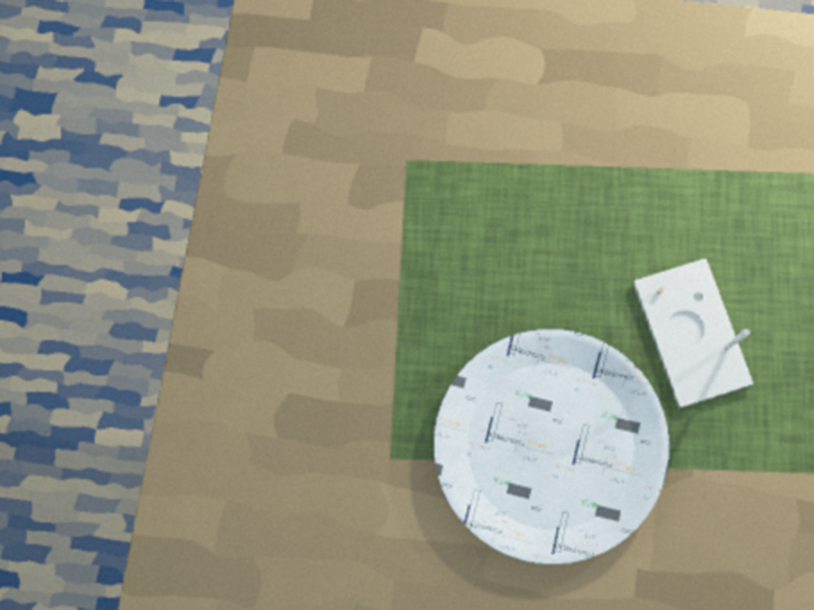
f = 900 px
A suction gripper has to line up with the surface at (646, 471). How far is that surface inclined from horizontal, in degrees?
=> 24
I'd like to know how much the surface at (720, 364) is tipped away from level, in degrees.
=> 0
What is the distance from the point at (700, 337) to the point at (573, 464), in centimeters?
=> 18
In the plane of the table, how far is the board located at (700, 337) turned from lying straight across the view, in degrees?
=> 73
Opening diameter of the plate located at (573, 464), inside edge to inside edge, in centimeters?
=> 21
